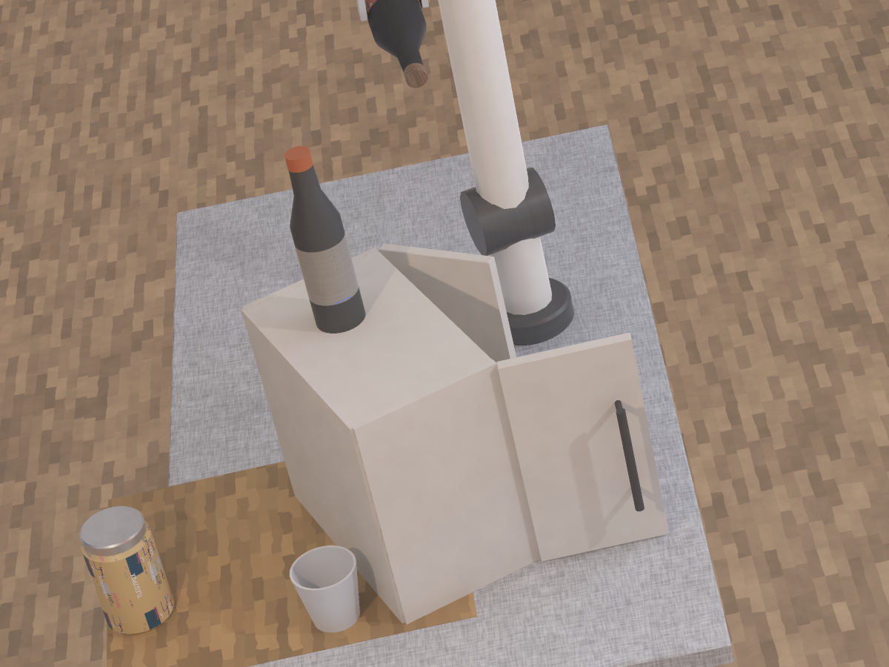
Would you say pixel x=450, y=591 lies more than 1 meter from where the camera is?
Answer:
yes
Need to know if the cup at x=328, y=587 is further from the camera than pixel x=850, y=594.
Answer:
no
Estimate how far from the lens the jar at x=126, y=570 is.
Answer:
3.16 meters
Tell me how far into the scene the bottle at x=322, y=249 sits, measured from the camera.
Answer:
3.08 meters
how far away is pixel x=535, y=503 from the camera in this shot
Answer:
3.13 meters
